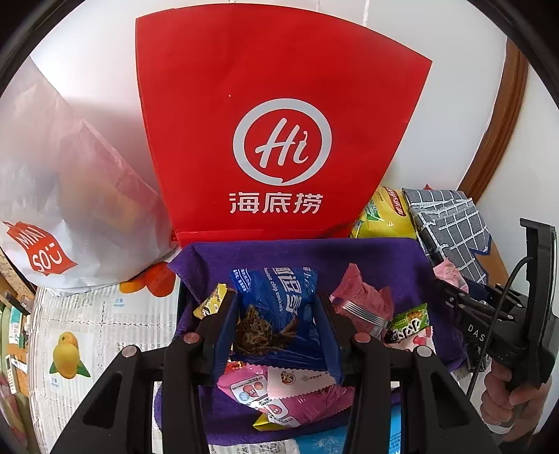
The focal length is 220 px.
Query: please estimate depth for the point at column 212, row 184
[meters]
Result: 0.187
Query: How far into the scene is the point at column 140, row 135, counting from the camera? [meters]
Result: 0.219
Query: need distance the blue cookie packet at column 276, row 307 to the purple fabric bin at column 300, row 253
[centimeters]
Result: 16.4
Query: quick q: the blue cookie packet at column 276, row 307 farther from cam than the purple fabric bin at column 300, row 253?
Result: No.
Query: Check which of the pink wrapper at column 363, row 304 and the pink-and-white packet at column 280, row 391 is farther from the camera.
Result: pink wrapper
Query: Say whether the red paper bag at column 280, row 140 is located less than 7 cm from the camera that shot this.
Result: No.
